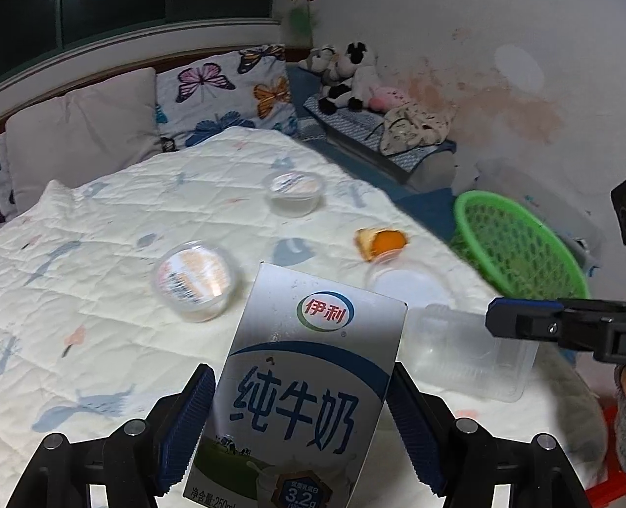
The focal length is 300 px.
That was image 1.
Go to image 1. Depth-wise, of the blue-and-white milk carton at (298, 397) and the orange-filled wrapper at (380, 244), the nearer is the blue-and-white milk carton.
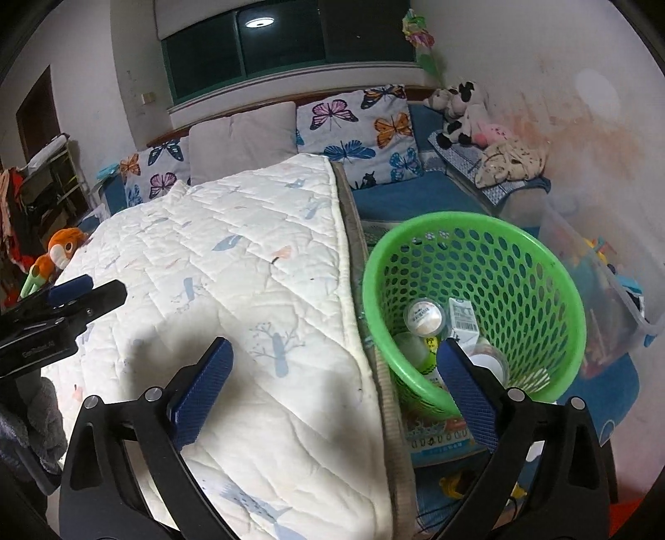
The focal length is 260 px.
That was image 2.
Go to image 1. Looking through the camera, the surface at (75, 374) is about 16.7 cm away.
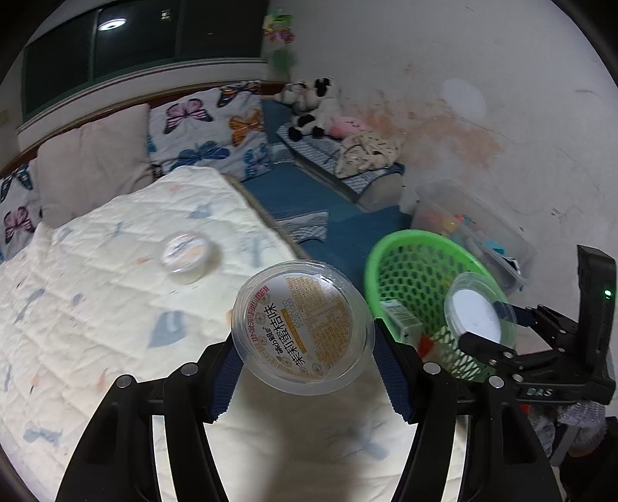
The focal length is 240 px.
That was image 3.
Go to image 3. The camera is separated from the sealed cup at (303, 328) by 10.9 cm.
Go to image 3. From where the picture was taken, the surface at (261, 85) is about 102.3 cm away.
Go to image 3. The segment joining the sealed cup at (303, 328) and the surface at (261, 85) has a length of 138.4 cm.
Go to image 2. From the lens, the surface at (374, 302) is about 23.1 cm away.
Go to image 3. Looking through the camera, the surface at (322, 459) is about 13.9 cm away.
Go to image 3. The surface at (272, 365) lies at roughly 10.1 cm from the camera.
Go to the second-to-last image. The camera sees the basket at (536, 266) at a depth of 27.2 cm.
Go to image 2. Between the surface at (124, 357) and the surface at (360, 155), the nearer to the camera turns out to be the surface at (124, 357).
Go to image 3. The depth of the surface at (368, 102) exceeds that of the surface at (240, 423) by 78.5 cm.
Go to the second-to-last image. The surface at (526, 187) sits 67.8 cm from the camera.
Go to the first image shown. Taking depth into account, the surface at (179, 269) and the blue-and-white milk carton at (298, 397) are 15.7 cm apart.
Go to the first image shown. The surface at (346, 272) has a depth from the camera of 27.6 cm.
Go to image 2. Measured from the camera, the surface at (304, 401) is 17.6 cm away.
